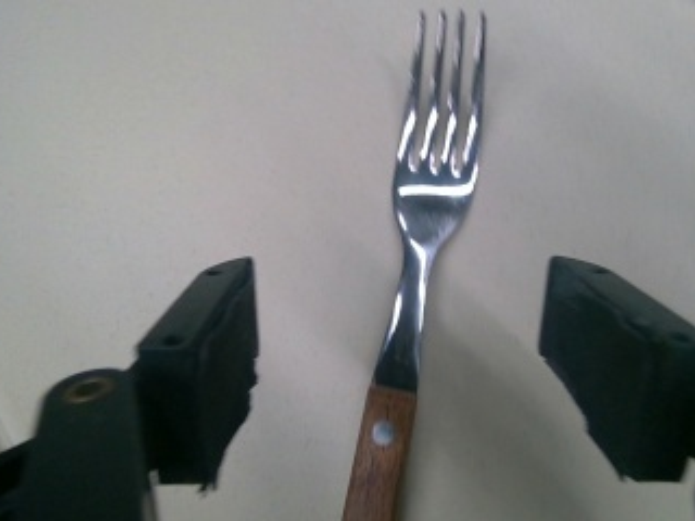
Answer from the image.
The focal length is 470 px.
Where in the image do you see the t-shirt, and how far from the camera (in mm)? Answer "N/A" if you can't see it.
N/A
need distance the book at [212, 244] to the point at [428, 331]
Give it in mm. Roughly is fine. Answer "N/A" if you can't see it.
N/A
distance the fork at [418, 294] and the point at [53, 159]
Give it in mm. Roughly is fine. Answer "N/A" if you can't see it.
147 millimetres
